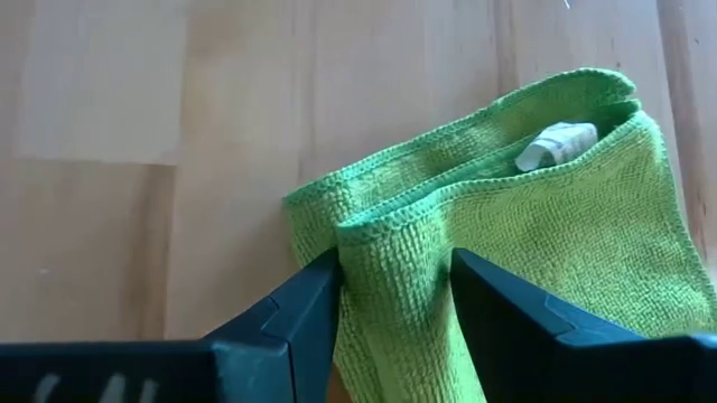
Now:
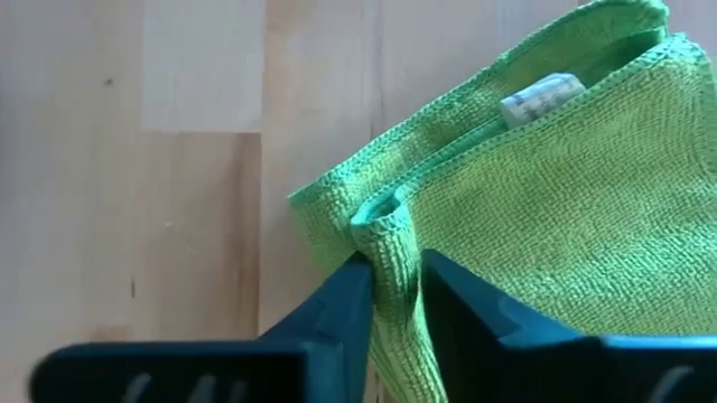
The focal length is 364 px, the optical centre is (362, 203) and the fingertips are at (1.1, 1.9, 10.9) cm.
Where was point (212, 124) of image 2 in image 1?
[115, 152]
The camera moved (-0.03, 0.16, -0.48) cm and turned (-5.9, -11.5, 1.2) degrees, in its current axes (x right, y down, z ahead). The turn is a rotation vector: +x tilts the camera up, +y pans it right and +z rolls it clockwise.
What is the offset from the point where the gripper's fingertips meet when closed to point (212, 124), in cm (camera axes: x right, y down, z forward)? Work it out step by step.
Match in image 1: (115, 152)
Lens distortion: small
Corrected for the turn = (115, 152) rotated by (5.9, 11.5, -1.2) degrees = (206, 125)
Parallax in x = 206 − 212 = -6 px, too small to triangulate
Depth ≈ 13.3 cm
Right of the camera = (x − centre x) × depth / focal length = (212 − 362) × 13.3 / 364 = -5.5 cm
Down from the camera = (y − centre y) × depth / focal length = (124 − 203) × 13.3 / 364 = -2.9 cm
From the fingertips = (right, down, depth) − fingertips = (-5.5, -2.9, 13.3) − (1.1, 1.9, 10.9) = (-6.6, -4.8, 2.4) cm
Between the fingers? no
